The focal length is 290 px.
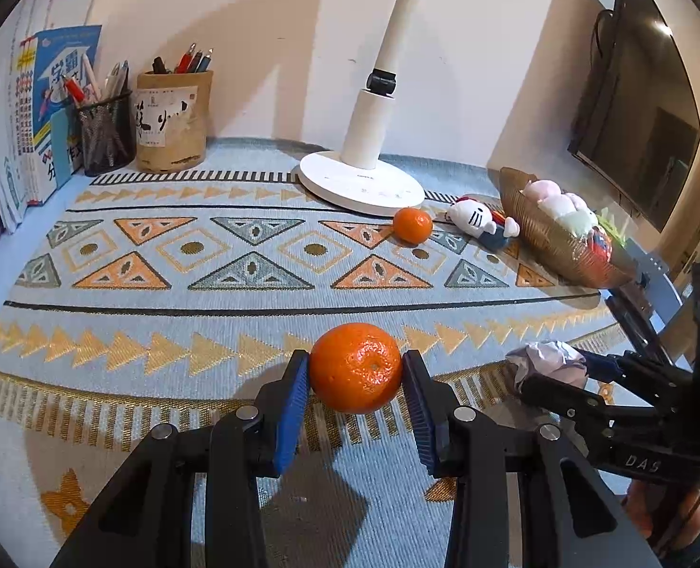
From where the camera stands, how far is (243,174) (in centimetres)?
30.3

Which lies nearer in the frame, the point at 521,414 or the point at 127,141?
the point at 521,414

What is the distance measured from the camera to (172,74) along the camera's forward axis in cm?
20.1

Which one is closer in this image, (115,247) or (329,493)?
(329,493)

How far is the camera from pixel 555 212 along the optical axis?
27.5cm

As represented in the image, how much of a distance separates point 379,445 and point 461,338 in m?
0.104

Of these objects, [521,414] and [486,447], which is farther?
[521,414]

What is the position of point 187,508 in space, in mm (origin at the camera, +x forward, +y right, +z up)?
(49, -41, -57)

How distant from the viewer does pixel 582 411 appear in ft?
0.344

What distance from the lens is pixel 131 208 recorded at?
0.708 feet

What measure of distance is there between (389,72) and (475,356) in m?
0.314

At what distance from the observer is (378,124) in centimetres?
31.3

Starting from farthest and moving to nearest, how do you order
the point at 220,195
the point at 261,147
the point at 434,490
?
the point at 261,147, the point at 220,195, the point at 434,490

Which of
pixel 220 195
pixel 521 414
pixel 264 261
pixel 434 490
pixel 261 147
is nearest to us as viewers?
pixel 434 490

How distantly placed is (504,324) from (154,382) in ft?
0.829

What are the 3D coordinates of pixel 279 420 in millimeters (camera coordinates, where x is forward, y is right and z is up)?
(75, -20, -39)

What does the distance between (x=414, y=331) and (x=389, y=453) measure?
0.087 metres

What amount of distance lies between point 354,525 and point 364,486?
0.020 metres

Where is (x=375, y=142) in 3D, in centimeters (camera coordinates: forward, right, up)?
(33.0, 3.1, 17.4)

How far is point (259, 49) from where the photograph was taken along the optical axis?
0.889 ft

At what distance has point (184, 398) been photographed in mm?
121

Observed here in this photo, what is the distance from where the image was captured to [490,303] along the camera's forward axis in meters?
0.238

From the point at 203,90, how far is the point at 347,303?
281 mm
